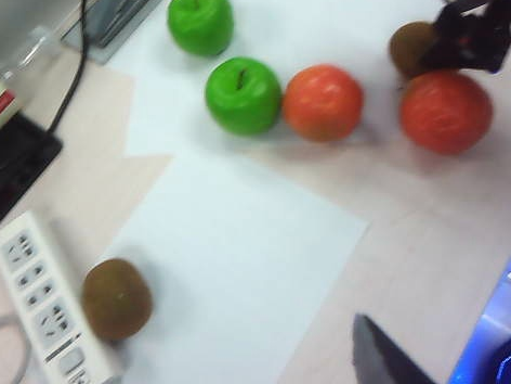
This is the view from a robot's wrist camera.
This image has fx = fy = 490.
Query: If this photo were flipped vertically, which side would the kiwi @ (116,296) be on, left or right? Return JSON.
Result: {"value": "left"}
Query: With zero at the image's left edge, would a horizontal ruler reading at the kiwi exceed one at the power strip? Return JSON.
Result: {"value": "yes"}
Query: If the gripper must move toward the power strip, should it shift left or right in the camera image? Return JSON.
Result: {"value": "left"}
